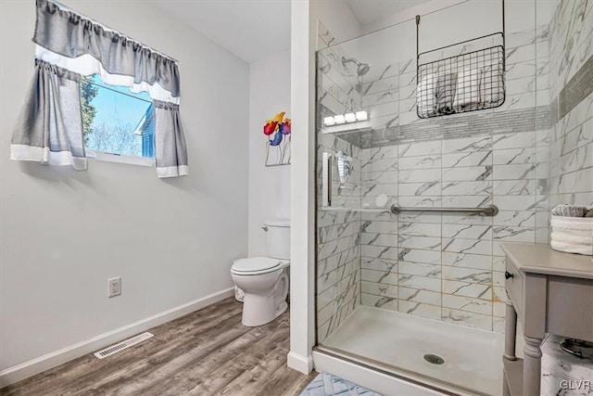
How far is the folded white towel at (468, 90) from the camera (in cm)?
175.6
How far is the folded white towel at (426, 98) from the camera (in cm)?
191.7
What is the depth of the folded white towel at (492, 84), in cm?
172.4
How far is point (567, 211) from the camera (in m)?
0.940
